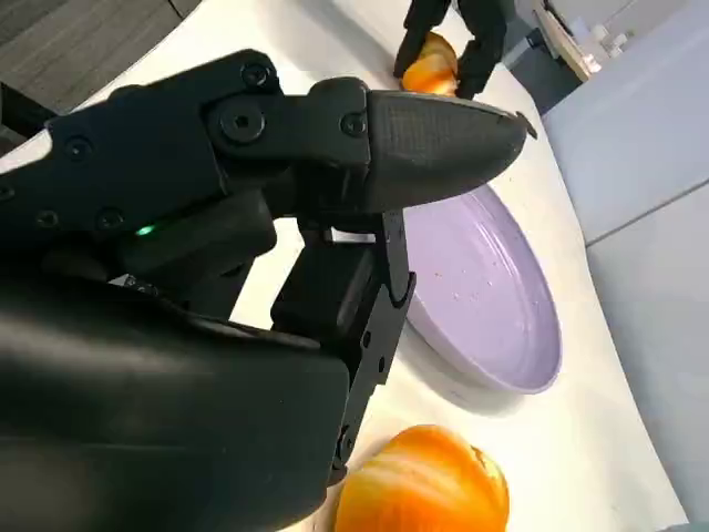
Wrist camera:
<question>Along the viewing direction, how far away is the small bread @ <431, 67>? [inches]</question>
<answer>Around 15in.</answer>
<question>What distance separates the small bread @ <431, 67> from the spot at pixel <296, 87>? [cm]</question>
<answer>~14cm</answer>
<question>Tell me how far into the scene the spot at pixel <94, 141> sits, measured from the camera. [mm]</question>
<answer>It's 61mm away.</answer>
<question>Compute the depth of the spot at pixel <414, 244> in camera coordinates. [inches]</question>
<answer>Looks like 11in.</answer>
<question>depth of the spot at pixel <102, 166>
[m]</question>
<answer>Maybe 0.06m.</answer>
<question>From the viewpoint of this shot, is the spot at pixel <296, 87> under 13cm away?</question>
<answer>No</answer>
